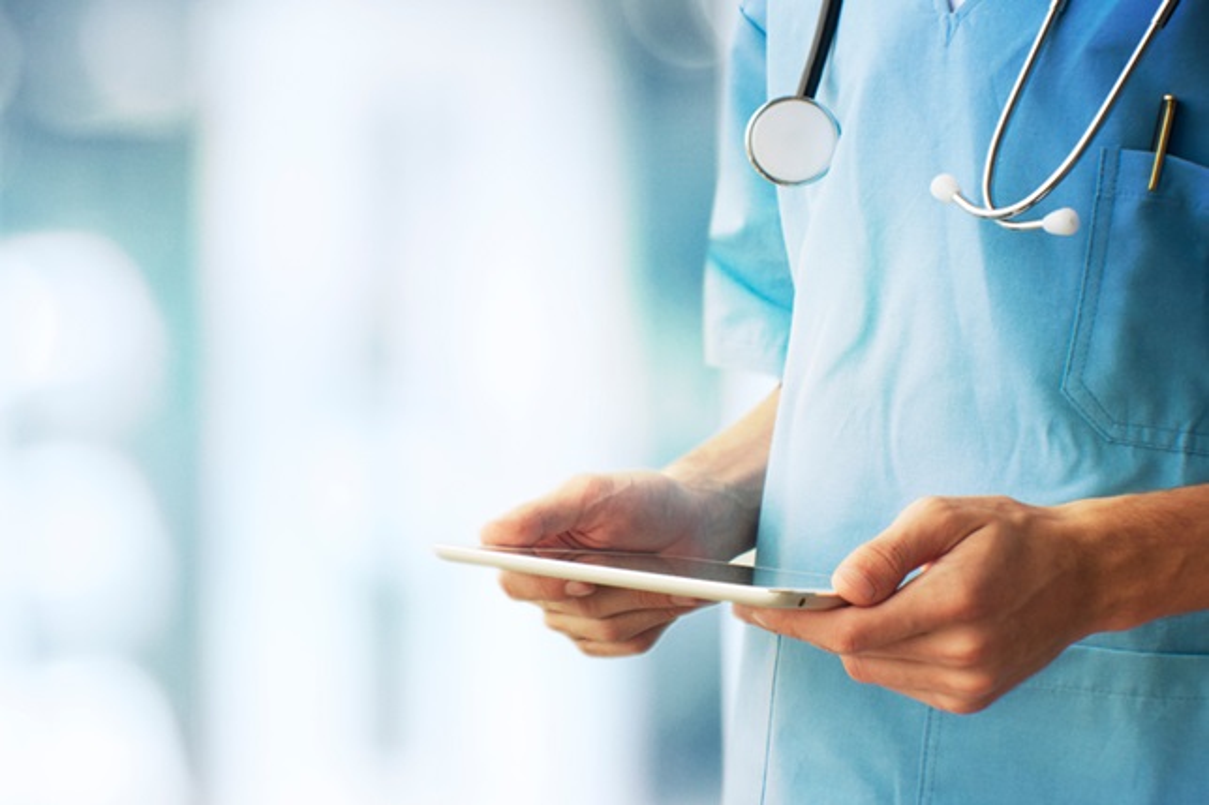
[request] Depth reading at the pen clip?
[reply] 862 millimetres
[request] Compute the norm of the vector from the white tablet seen at x=661, y=575 to the pen clip seen at x=1163, y=139.
[reply] 323 millimetres
[request] Between the stethoscope chest piece seen at x=791, y=139 and pixel x=721, y=331, what's the distance?
[reply] 223 millimetres
[request] Checking: how far is the stethoscope chest piece from my camera right now?
[reply] 942 millimetres
[request] Please tell me the depth of the white tablet as seen from the camera.
[reply] 806 millimetres
[request] how far is it pixel x=757, y=357 to pixel x=1204, y=199
[reply] 328 millimetres
